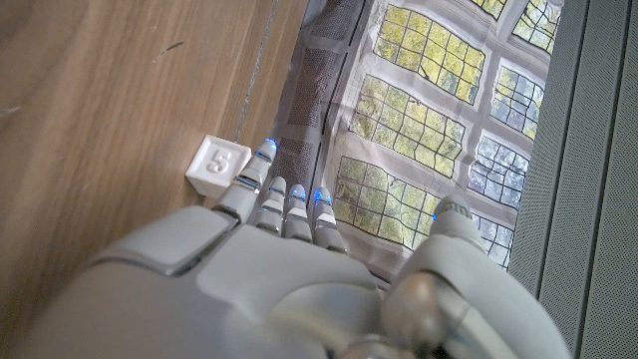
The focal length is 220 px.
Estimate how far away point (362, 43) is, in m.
0.618
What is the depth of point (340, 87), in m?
0.601
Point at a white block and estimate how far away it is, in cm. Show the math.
Pixel: (222, 156)
Edges: (201, 193), (230, 141)
Apparent size = √((230 − 201)² + (193 − 141)²) = 60 px
True size ≈ 6.9 cm
Distance = focal length × true size ÷ apparent size = 220 × 6.9 ÷ 60 = 25.3 cm
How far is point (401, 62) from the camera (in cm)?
63.0
